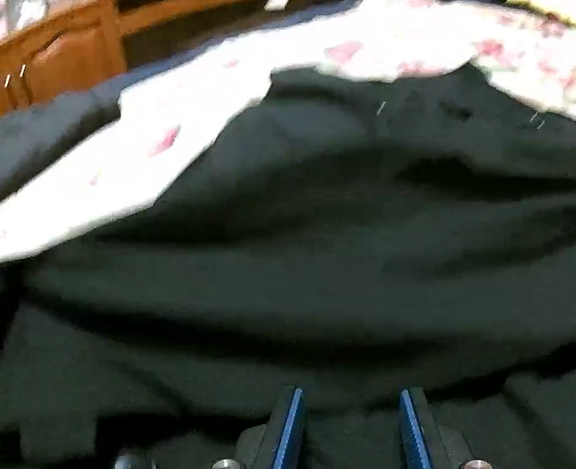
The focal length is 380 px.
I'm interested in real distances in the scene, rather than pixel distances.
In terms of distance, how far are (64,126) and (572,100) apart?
713mm

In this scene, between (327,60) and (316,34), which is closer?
(327,60)

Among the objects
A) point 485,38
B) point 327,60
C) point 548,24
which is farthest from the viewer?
point 548,24

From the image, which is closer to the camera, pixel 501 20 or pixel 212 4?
pixel 501 20

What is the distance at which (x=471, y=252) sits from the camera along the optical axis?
6.76 inches

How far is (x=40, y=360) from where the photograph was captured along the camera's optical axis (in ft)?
0.47

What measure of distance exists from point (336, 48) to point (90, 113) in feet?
1.48

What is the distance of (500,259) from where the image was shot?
0.17 m

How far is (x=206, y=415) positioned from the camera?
0.13m

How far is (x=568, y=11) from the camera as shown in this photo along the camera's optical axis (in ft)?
2.91

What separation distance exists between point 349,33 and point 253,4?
0.85m

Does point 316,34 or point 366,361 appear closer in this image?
point 366,361

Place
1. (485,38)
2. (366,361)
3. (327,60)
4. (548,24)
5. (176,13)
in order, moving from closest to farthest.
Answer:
(366,361), (327,60), (485,38), (548,24), (176,13)

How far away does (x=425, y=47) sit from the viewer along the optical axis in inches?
26.92

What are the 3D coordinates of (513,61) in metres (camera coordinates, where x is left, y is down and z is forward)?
(-0.432, -0.377, 0.632)

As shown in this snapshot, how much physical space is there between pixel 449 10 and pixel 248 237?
129.8 centimetres

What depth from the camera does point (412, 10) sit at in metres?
1.10

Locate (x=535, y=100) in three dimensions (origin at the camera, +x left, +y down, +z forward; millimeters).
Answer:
(-335, -208, 443)

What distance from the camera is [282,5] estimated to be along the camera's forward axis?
1420 millimetres

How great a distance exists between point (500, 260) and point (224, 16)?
1.51 meters

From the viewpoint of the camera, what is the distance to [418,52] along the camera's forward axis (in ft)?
2.11

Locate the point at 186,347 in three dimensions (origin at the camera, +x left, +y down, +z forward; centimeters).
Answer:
(4.4, 4.6, 15.4)

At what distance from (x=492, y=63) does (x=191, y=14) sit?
1.07m
